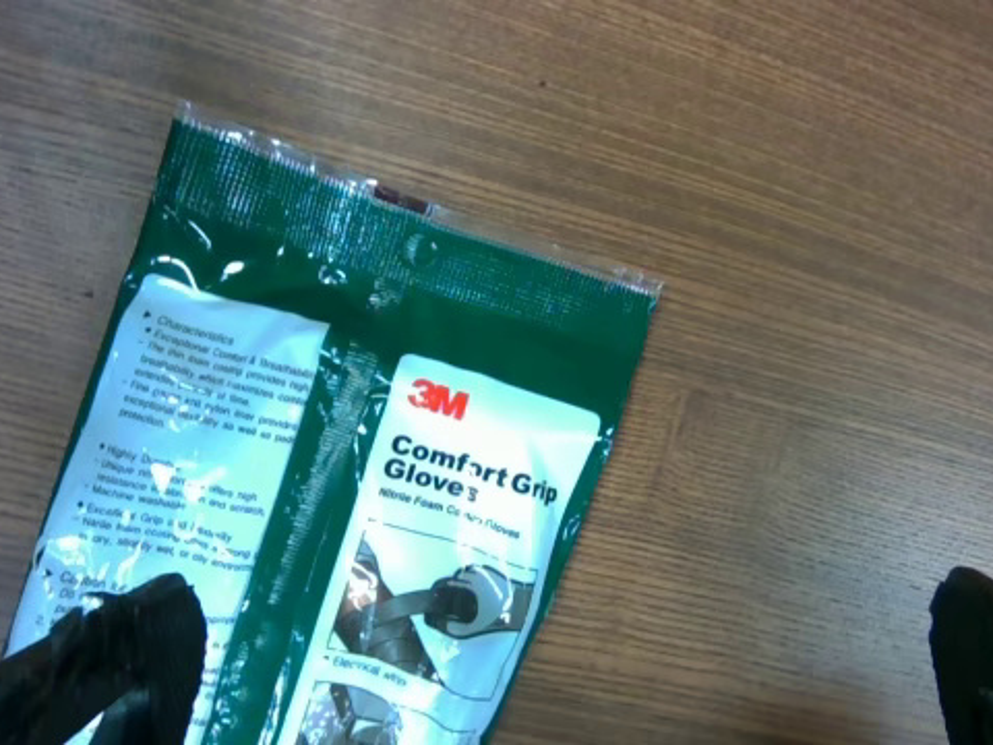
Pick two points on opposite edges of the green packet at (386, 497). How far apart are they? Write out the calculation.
Physical span ≈ 14.1 cm
Edges: (90, 387), (563, 563)
Span in the image = √((563 - 90)² + (563 - 387)²) = 505 px
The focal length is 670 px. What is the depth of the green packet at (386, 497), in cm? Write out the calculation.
Depth = focal length × physical span / span in the image = 670 × 14.1 / 505 = 18.7 cm
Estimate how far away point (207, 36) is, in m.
0.190
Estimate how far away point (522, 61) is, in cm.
20.9
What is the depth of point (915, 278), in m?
0.238
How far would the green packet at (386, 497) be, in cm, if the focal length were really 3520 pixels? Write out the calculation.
Depth = focal length × physical span / span in the image = 3520 × 14.1 / 505 = 98.3 cm
